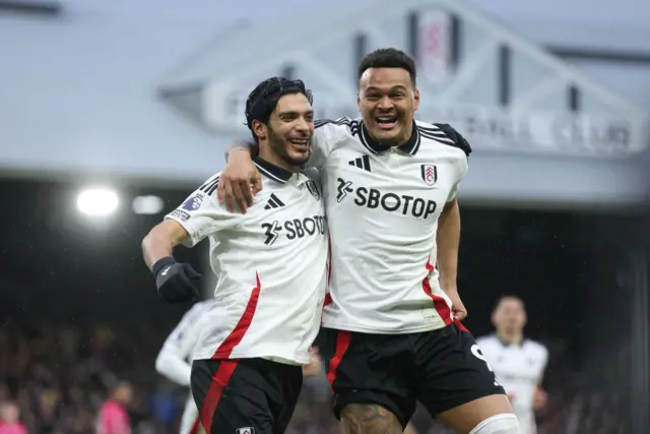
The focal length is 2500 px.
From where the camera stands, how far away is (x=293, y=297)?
8641 millimetres

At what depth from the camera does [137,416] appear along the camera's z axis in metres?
27.8

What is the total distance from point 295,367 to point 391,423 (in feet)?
1.40

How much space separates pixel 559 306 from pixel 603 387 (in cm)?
227

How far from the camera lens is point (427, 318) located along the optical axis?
8.98m

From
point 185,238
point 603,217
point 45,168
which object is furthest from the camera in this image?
point 603,217

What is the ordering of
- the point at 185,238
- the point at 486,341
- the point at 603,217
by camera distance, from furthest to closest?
the point at 603,217 → the point at 486,341 → the point at 185,238

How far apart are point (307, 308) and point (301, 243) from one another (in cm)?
24

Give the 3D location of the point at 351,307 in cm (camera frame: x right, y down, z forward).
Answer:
(10, 32, 892)

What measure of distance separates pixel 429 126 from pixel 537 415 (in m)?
21.5

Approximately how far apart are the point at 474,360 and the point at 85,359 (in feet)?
71.0

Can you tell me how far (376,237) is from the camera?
29.1ft

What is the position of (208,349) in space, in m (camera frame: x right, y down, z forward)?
(-0.41, 0.46, 8.73)

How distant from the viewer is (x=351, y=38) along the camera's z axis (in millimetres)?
26187

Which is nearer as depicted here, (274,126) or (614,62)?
(274,126)

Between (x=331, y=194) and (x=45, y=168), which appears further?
(x=45, y=168)

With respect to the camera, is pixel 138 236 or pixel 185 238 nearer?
pixel 185 238

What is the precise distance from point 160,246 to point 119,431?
16196mm

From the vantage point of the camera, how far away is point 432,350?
9.00 m

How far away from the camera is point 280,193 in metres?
8.84

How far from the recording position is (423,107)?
26.4 meters

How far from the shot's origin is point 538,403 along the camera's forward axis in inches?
718

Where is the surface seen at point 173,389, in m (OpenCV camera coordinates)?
(-1.76, 2.00, 28.97)
